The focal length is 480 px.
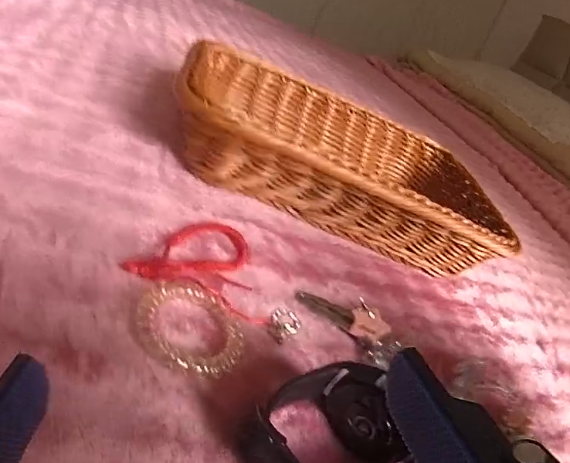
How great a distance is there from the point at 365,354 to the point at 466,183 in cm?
25.4

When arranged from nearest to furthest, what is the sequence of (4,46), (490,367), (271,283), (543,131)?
(271,283) → (490,367) → (4,46) → (543,131)

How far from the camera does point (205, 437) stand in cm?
16.0

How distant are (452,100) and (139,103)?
125.1 cm

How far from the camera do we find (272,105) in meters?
0.438

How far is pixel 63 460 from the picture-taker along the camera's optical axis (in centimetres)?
12.5

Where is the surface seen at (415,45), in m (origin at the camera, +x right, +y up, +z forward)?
(0.713, 0.965, 2.315)

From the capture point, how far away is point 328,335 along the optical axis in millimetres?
249

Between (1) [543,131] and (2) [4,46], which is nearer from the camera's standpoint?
(2) [4,46]

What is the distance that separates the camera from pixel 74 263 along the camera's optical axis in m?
0.197

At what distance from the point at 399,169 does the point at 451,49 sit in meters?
2.255

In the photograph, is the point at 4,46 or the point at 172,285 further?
the point at 4,46

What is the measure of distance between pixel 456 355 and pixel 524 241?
405 mm

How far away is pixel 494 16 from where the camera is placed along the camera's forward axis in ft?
7.551

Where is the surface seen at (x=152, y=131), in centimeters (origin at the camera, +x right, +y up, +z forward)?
(-9.8, 7.5, 34.0)

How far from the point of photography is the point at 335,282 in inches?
11.54

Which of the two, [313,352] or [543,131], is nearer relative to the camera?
[313,352]

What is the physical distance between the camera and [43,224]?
0.676 feet

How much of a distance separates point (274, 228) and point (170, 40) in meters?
0.398

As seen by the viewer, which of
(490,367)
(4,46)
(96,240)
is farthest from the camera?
(4,46)

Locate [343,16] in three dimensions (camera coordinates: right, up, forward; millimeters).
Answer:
(308, 1035, 2139)

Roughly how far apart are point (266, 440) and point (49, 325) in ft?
0.304

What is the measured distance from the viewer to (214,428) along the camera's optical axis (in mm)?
165
